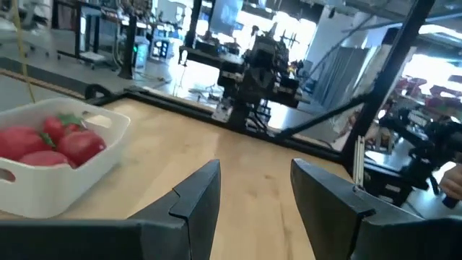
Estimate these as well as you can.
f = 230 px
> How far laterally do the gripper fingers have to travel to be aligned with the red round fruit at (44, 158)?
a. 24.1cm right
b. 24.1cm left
b
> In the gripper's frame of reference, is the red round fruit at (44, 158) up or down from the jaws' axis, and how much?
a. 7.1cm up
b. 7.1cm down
b
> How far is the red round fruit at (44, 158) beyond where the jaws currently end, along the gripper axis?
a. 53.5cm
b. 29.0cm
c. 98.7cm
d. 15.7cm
d
